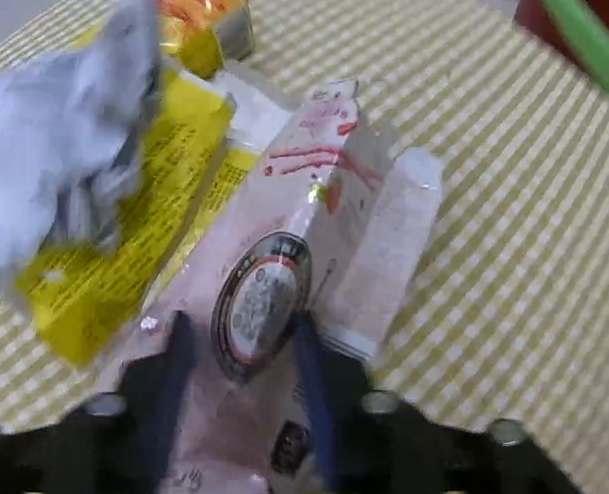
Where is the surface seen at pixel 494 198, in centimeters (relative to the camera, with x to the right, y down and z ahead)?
(9.1, -2.2, 18.9)

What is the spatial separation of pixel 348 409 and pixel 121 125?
10.3 cm

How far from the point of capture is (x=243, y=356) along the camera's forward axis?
0.364 ft

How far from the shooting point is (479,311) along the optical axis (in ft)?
0.557

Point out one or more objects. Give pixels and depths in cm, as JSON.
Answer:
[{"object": "pink plastic wrapper", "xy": [305, 225], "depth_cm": 12.1}, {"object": "crumpled white paper", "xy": [55, 156], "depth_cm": 11.0}, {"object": "yellow-checked table", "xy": [527, 253], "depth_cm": 17.9}, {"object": "yellow leaflet", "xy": [138, 225], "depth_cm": 14.1}, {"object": "orange packet", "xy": [201, 3], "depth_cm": 18.1}]

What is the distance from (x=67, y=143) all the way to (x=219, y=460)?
0.338ft

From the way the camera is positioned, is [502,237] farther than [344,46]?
No

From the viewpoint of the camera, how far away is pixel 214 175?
158 millimetres

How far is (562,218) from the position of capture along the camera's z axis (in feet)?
0.611

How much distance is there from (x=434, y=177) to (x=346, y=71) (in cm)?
8.5

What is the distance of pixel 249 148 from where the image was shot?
168mm

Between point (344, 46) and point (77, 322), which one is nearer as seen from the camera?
point (77, 322)

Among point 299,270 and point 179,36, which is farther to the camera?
point 179,36

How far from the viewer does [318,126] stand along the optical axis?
140mm

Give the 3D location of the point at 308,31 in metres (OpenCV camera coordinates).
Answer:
(0.005, -0.123, 0.223)

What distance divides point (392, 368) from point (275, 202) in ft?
0.269

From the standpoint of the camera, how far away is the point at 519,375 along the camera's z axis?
16.0 cm

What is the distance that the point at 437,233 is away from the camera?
181 millimetres
